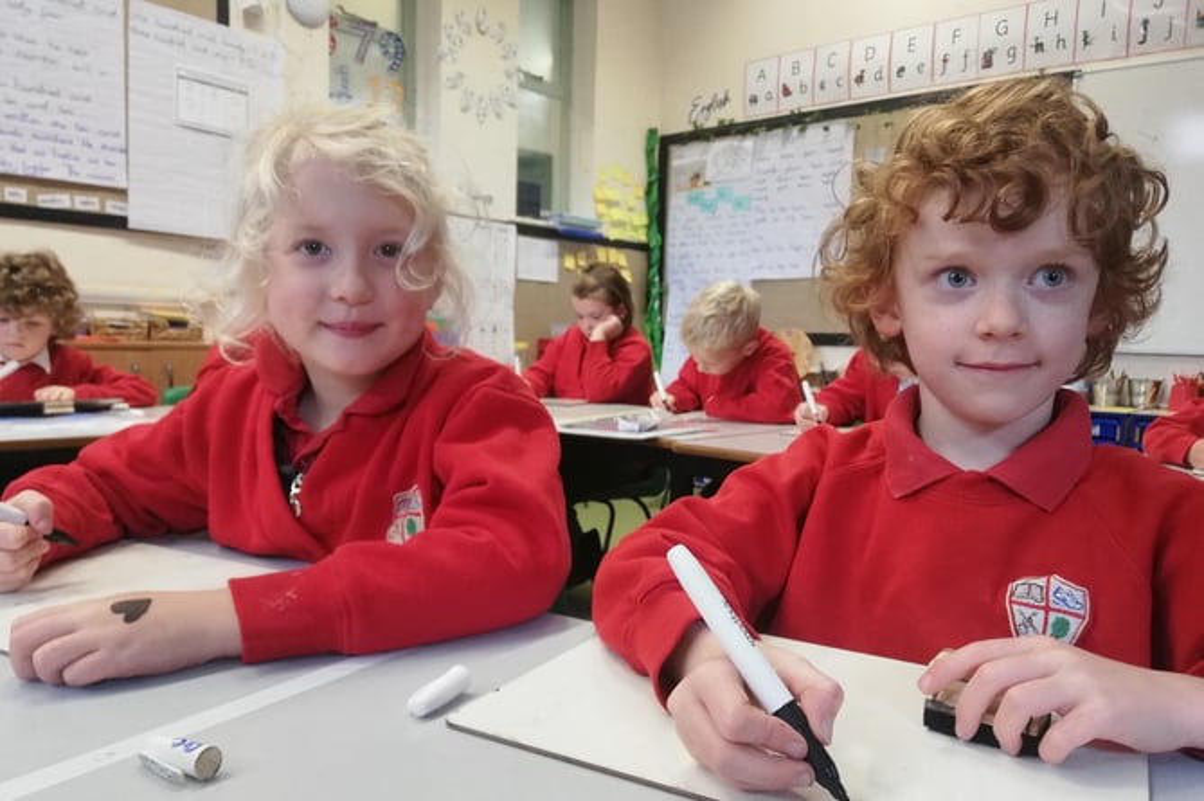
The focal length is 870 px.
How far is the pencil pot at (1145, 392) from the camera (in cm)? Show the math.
Edges: (1128, 395), (1163, 395)
Actual size across the view ≈ 14.5 cm
Apparent size = 1163 − 1128 = 35 px
Depth = focal length × actual size / apparent size = 870 × 14.5 / 35 = 360.4 cm
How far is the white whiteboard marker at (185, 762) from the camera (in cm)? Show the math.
Edges: (138, 751), (221, 768)
Actual size across the view ≈ 4.5 cm
Apparent size = √((221 − 138)² + (768 − 751)²) = 85 px
Depth = focal length × actual size / apparent size = 870 × 4.5 / 85 = 46.1 cm
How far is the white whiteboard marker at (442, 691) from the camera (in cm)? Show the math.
Edges: (408, 714), (470, 672)
Actual size across the view ≈ 4.8 cm
Apparent size = √((470 − 408)² + (714 − 672)²) = 75 px
Depth = focal length × actual size / apparent size = 870 × 4.8 / 75 = 55.7 cm
